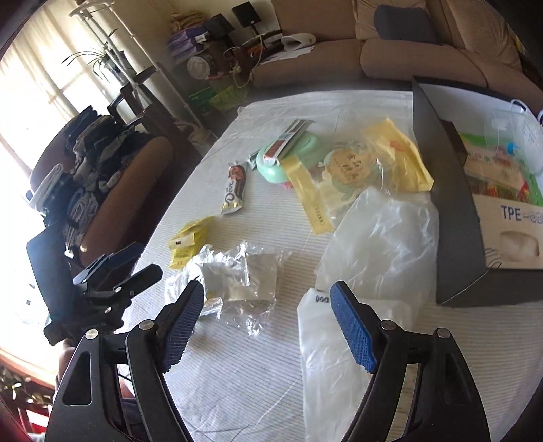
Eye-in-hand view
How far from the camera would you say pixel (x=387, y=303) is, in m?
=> 0.166 m
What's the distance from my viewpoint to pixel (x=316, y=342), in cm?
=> 18.1 cm
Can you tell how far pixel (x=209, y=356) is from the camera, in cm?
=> 24.4 cm
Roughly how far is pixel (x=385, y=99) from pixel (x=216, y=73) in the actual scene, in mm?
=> 1365 mm
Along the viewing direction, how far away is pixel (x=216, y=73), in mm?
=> 1224 mm
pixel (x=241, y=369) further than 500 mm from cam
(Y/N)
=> N
